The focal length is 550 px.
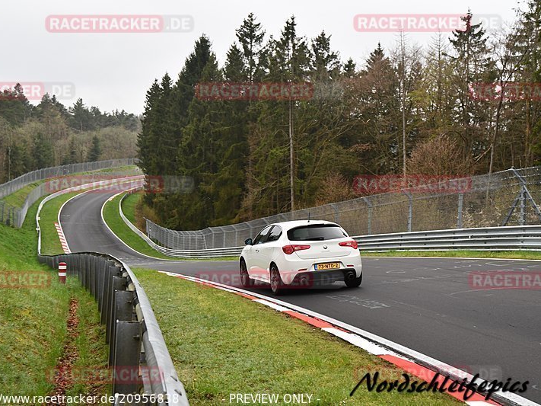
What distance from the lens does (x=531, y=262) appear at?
13.8m

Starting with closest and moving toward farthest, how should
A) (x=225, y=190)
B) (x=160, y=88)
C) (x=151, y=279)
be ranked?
(x=151, y=279)
(x=225, y=190)
(x=160, y=88)

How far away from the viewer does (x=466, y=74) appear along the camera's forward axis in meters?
36.8

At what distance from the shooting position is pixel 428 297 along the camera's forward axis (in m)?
9.71

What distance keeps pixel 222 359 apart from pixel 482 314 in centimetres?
396

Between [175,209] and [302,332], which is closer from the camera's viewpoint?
[302,332]

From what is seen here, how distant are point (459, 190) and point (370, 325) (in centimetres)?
1360

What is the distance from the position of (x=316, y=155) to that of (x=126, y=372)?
39249 millimetres

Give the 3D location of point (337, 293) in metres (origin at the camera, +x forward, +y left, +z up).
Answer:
(11.26, -1.36, -1.84)

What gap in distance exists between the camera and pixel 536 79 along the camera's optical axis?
29381 mm

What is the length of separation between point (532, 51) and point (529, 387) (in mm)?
31047

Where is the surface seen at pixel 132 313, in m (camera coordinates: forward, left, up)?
(5.77, 1.44, -1.15)

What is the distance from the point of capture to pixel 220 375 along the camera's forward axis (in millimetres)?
5411

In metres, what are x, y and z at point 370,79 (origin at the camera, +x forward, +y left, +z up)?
(41.65, -7.55, 9.26)

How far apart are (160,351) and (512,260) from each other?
524 inches

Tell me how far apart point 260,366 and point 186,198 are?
53.8 meters

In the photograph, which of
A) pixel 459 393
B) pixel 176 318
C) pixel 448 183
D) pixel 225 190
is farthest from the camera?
pixel 225 190

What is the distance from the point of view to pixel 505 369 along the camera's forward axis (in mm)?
5221

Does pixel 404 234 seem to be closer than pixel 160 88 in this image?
Yes

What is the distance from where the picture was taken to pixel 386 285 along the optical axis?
1176 centimetres

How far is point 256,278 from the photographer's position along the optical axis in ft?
43.0

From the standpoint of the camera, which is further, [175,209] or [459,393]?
[175,209]

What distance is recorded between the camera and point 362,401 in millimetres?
4500
